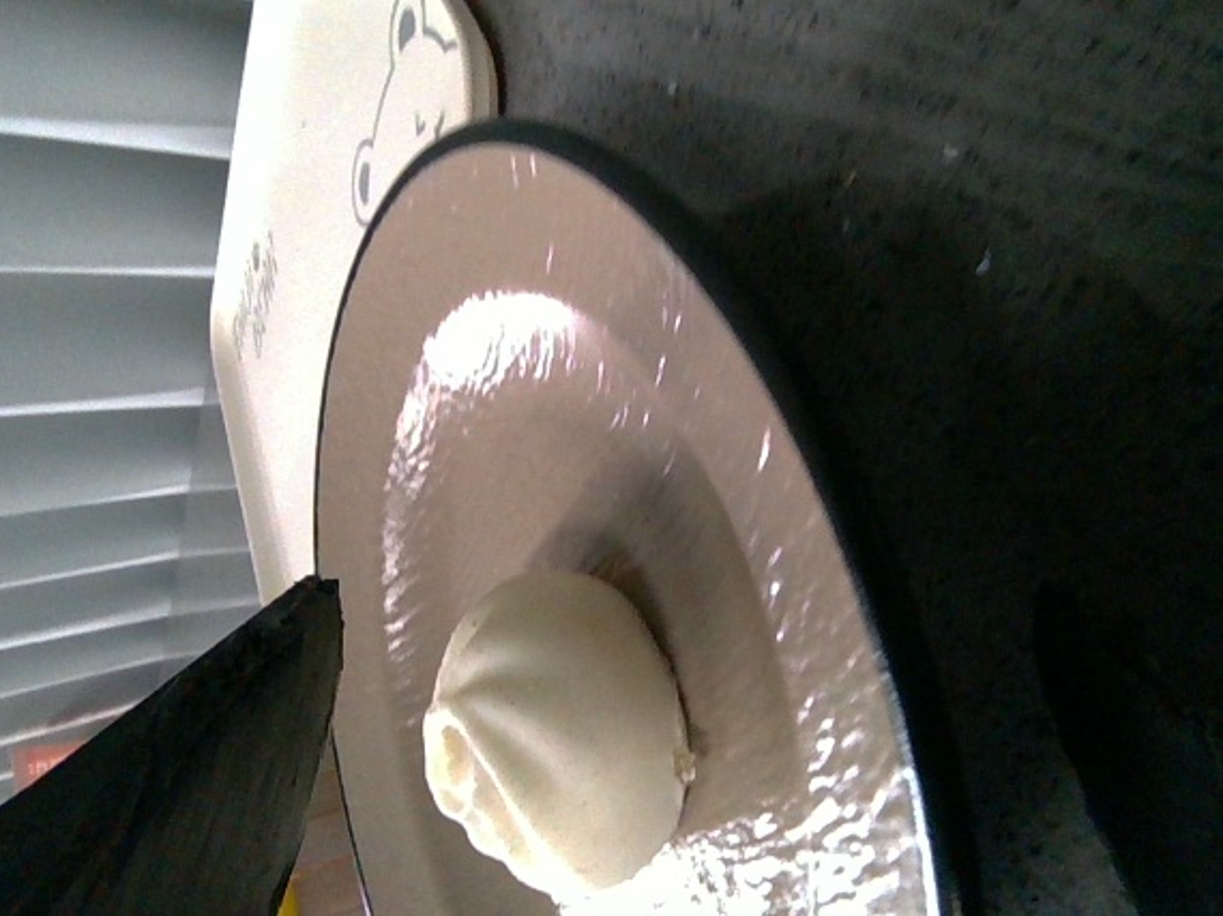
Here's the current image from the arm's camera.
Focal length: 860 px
Length of the straight line joining the plate at pixel 535,404 and the bun at pixel 556,756? [cm] Roughly is fine. Leave out the unit.
8
Which is the more distant of the bun at pixel 556,756 and the plate at pixel 535,404?
plate
Looking at the bun at pixel 556,756, how wide is it? [cm] Roughly is fine. Leave out the unit.
5
